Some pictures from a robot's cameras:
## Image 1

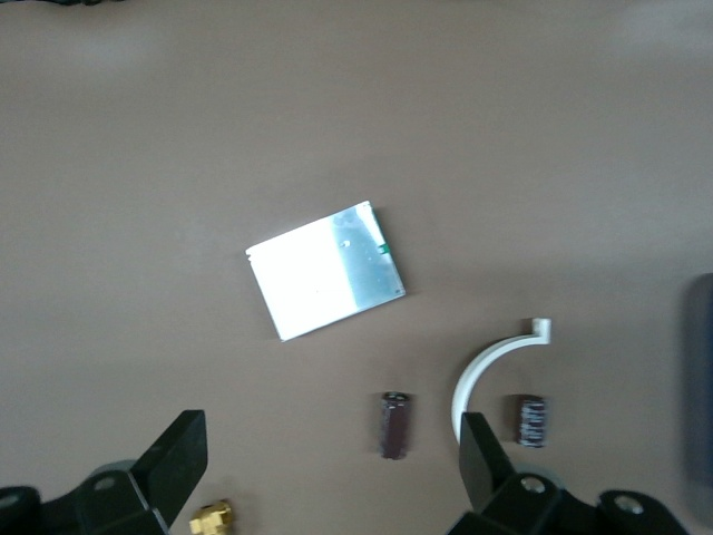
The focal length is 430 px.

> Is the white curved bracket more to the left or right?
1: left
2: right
2
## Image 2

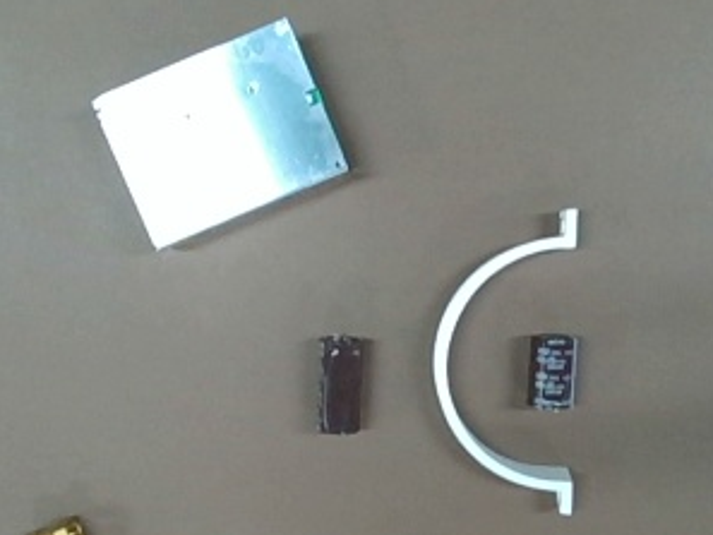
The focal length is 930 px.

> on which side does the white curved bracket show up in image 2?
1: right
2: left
1
